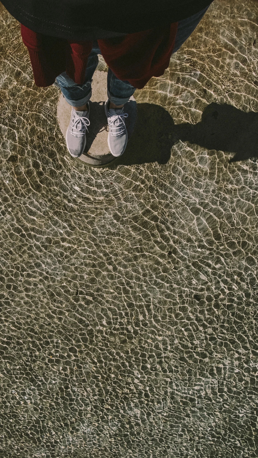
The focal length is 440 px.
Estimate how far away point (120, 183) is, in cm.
212.2
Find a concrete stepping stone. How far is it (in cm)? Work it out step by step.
Position in the image: (96, 122)
Edge pixels: (96, 70), (96, 166)
Span in the image = 166 − 70 = 96 px
True span ≈ 45.8 cm
Distance = focal length × true span / span in the image = 440 × 45.8 / 96 = 209.9 cm
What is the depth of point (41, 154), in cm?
211.5
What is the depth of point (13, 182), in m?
2.112
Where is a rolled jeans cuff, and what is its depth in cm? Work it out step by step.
Position in the image: (80, 101)
Edge pixels: (67, 103), (90, 96)
Span in the image = √((90 − 67)² + (103 − 96)²) = 24 px
True span ≈ 9.9 cm
Distance = focal length × true span / span in the image = 440 × 9.9 / 24 = 181.5 cm
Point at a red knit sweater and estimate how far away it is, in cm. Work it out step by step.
Position in the image: (114, 52)
Edge pixels: (30, 58), (172, 51)
Span in the image = √((172 − 30)² + (58 − 51)²) = 142 px
True span ≈ 41.5 cm
Distance = focal length × true span / span in the image = 440 × 41.5 / 142 = 128.6 cm
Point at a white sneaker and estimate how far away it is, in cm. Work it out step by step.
Position in the image: (116, 130)
Edge pixels: (107, 98), (118, 156)
Span in the image = √((118 − 107)² + (156 − 98)²) = 59 px
True span ≈ 27.0 cm
Distance = focal length × true span / span in the image = 440 × 27.0 / 59 = 201.4 cm
